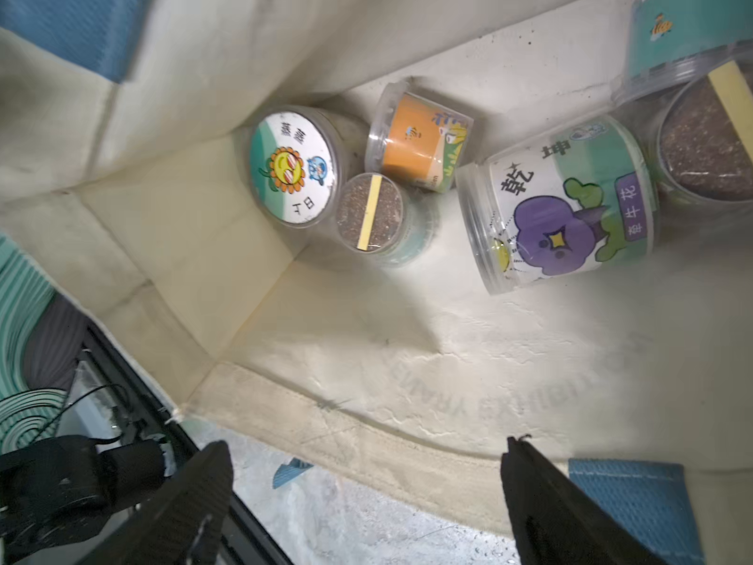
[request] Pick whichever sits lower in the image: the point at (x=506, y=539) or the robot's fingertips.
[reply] the point at (x=506, y=539)
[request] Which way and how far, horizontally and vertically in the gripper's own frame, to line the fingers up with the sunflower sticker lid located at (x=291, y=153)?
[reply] left 53 mm / up 61 mm
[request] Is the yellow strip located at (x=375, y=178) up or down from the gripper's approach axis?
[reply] up
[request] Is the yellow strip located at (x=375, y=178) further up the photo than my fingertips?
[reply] yes
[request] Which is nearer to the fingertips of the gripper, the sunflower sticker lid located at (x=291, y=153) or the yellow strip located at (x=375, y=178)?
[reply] the yellow strip
